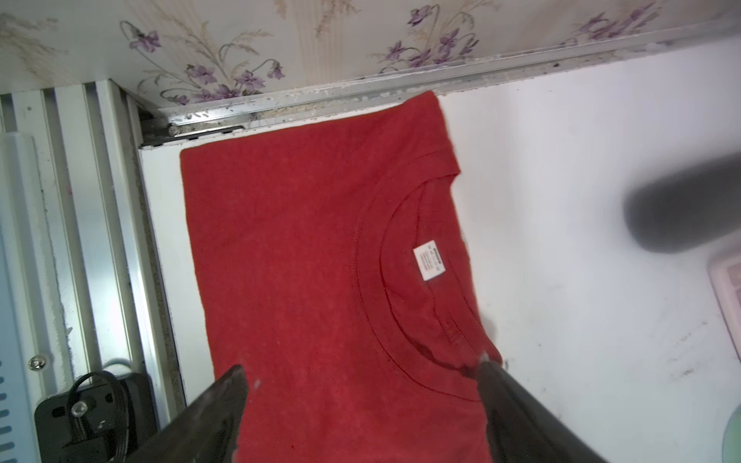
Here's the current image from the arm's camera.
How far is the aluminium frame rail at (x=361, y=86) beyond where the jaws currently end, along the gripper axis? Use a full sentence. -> Measured along the approach axis, the fingertips are short of the aluminium frame rail at (x=361, y=86) by 25.9 centimeters.
